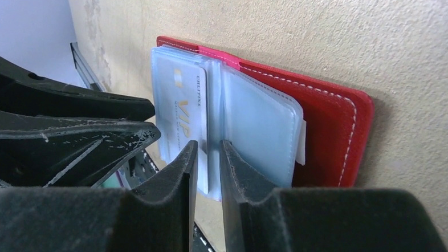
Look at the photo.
1. Okay so which is closer to the fingers, the card holder at pixel (338, 106) or the pale credit card?
(A) the pale credit card
(B) the card holder
(A)
